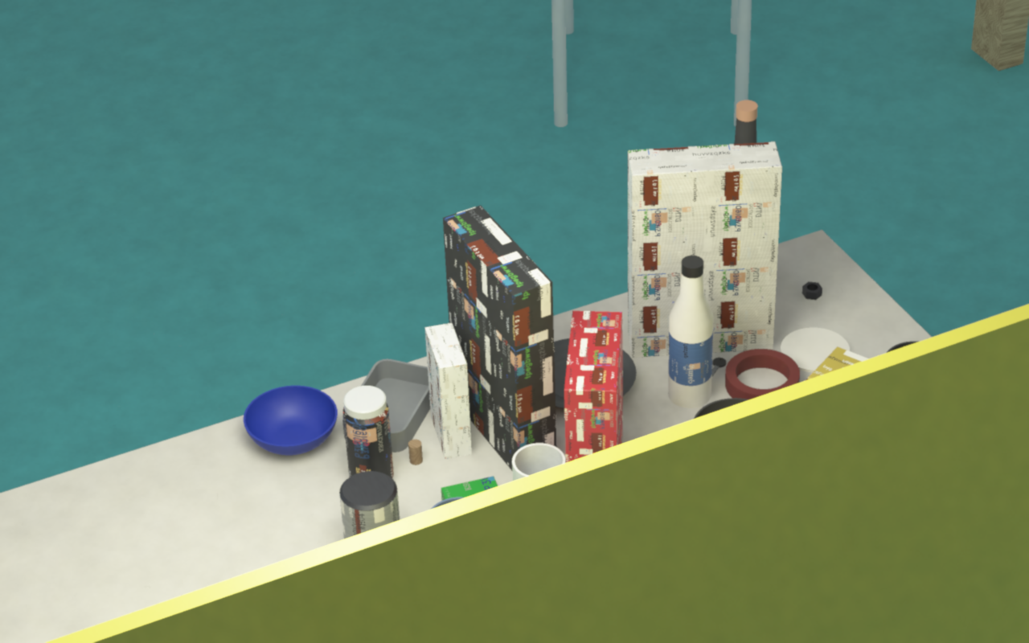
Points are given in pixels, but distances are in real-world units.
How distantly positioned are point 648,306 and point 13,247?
1.83 meters

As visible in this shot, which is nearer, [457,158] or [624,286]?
[624,286]

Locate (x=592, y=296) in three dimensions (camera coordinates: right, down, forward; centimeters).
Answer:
(14.9, -4.7, 447.5)

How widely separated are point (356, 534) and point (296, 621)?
74.6 cm

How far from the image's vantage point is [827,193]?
15.502 feet

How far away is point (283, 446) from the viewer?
3.14 m

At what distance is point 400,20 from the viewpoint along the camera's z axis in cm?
531.5

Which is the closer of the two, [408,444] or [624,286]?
[408,444]

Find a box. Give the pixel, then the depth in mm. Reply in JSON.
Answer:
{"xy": [593, 383], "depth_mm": 2950}

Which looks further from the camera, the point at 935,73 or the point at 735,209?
the point at 935,73

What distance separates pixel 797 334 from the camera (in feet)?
11.02

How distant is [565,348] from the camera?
10.945 ft

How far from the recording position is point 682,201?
10.403 feet

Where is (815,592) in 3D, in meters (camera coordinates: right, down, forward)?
(0.330, 0.298, 2.558)

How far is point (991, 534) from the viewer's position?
8.672 ft

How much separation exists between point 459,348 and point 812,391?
2.700 ft

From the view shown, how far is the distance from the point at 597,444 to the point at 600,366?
0.10m

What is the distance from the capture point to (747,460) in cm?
238.5
